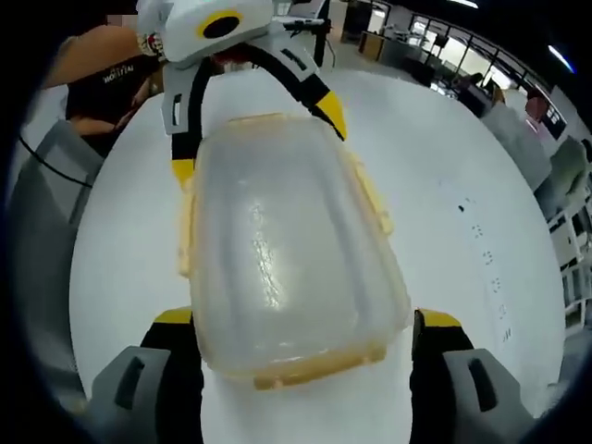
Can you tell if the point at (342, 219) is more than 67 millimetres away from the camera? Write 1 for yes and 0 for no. 1
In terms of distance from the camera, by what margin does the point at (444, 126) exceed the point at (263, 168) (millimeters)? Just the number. 217
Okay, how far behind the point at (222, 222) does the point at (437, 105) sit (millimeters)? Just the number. 305
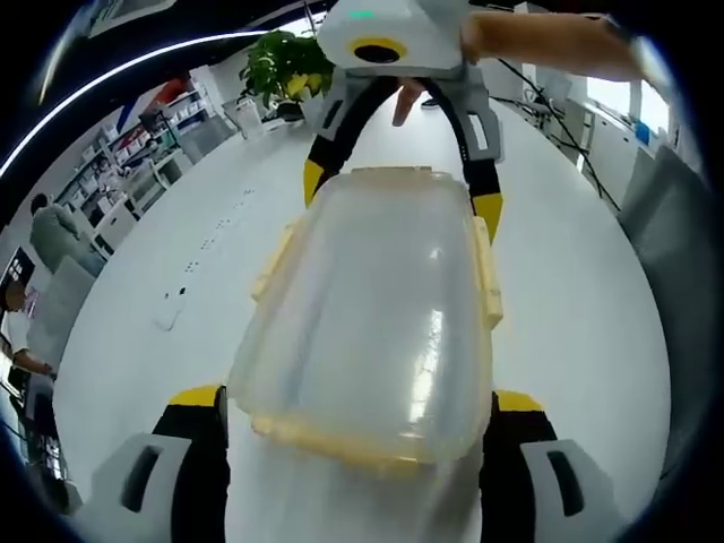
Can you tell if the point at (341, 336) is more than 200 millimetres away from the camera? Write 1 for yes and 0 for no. 0
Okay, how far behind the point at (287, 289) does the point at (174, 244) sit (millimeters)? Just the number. 221
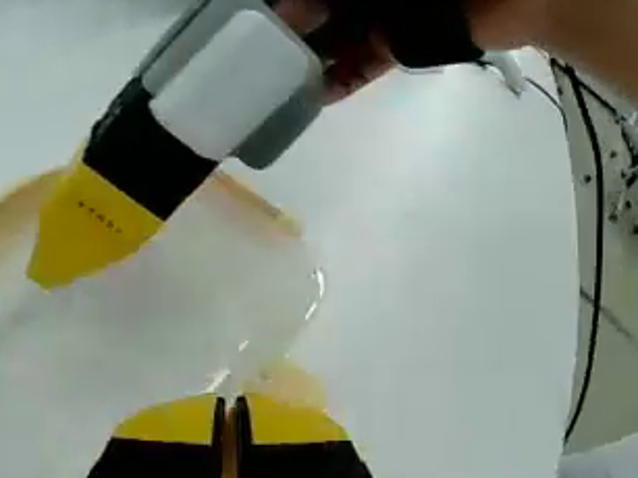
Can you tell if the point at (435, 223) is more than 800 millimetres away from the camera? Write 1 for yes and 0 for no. 0
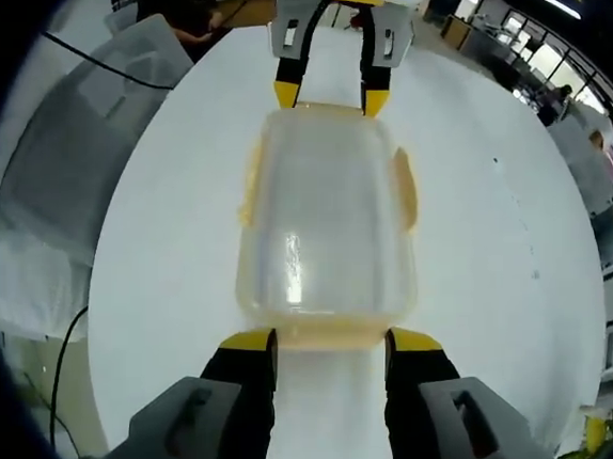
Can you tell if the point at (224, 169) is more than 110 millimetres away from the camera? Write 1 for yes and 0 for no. 1
